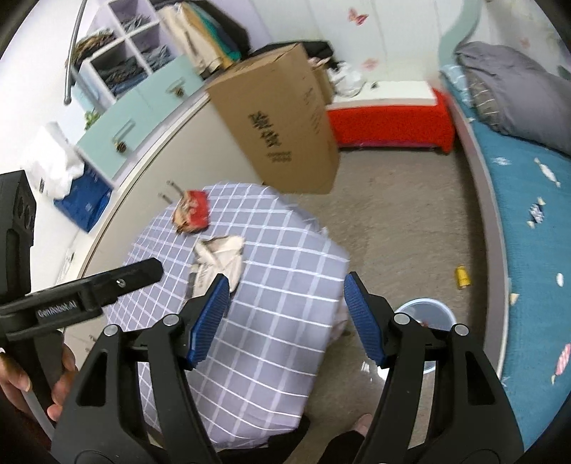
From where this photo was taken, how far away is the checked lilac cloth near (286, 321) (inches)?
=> 10.5 inches, roughly.
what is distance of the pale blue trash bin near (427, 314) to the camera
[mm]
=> Roughly 604 millimetres from the viewpoint.
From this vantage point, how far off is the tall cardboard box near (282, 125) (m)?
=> I'd say 1.001 metres.
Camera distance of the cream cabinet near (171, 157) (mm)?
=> That's 851 millimetres.
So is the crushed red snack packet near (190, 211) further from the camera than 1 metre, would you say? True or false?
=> False
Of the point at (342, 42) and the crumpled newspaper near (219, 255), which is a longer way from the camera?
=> The point at (342, 42) is deeper.
